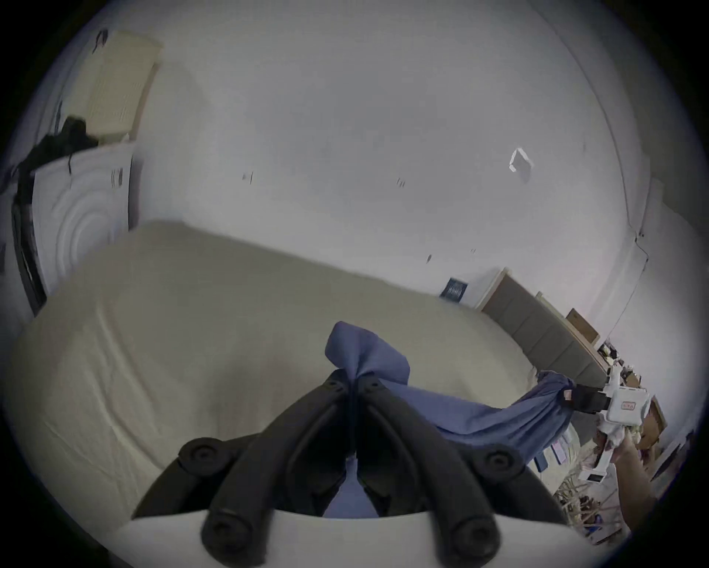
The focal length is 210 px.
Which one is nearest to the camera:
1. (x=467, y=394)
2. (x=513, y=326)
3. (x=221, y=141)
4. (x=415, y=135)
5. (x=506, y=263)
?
(x=467, y=394)

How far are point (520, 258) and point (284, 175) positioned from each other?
1.655m

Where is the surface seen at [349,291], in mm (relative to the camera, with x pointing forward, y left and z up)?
(846, 22, -29)

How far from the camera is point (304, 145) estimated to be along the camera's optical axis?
2.401 feet

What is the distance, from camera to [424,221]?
1.006 metres

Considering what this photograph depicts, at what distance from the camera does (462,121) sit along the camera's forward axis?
0.733 m

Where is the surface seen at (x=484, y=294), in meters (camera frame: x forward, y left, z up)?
(1.335, -0.936, -0.070)

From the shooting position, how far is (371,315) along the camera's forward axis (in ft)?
2.447

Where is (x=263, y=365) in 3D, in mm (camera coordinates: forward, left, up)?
(402, 197, -172)

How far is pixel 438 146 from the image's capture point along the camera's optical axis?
803mm

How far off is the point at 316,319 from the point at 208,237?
0.625 m

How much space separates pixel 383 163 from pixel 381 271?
552mm

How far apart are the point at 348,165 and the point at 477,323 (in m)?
1.085

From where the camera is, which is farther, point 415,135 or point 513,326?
point 513,326

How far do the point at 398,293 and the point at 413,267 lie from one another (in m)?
0.206

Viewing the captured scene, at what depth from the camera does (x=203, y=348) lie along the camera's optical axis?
1.180 feet

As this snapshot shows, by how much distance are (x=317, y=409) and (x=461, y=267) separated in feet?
4.346

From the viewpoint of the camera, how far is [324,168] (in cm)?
79.9

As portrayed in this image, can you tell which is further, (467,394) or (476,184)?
(476,184)

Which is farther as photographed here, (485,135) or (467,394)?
(485,135)

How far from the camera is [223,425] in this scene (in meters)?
0.258

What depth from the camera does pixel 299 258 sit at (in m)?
0.936

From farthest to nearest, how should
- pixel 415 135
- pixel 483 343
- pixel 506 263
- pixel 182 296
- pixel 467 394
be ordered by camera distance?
pixel 506 263 > pixel 483 343 > pixel 415 135 > pixel 467 394 > pixel 182 296
